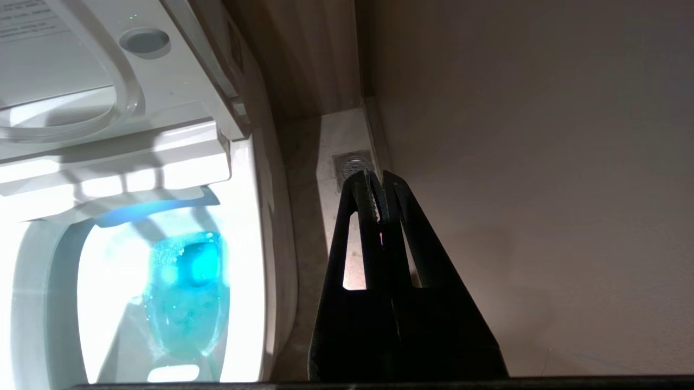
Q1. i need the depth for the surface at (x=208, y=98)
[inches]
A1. I'd estimate 16in.

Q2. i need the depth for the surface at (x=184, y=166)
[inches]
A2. I'd estimate 19in.

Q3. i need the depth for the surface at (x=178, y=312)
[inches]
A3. I'd estimate 24in.

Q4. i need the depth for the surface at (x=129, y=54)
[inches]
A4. I'd estimate 13in.

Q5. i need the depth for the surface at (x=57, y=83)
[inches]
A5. I'd estimate 17in.

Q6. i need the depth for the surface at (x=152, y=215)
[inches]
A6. I'd estimate 23in.

